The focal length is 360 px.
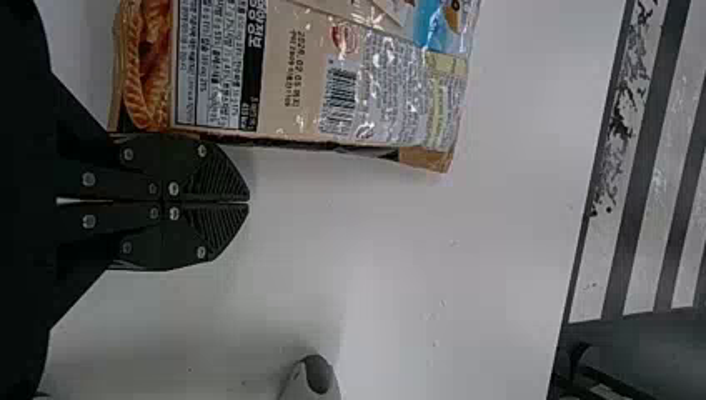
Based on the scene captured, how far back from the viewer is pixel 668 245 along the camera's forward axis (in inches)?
107.75

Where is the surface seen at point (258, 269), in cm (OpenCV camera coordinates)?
(-6.0, 4.2, 21.7)

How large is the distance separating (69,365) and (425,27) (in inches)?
10.03

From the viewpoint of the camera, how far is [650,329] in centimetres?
275.7

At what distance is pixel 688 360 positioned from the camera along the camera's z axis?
11.188 feet

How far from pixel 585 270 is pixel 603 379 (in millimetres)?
637

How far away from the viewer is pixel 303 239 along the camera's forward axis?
9.08 inches

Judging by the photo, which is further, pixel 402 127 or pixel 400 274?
pixel 400 274

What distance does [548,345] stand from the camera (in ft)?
1.375

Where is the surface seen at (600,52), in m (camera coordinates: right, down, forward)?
(0.268, -0.162, 0.398)

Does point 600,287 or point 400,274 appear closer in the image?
point 400,274

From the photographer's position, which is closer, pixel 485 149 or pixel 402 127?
pixel 402 127

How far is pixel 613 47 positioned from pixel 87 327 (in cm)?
54.0

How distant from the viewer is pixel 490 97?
311 mm

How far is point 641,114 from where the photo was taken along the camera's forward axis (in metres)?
2.184

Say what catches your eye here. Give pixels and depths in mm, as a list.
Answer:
- bag (367, 92): 190 mm

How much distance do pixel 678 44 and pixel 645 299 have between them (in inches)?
69.29

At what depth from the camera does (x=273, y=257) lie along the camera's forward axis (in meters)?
0.221
